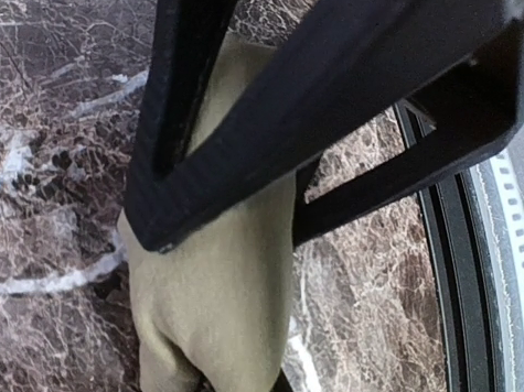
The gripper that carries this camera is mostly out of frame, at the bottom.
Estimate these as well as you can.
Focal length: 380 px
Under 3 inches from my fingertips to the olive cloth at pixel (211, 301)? yes
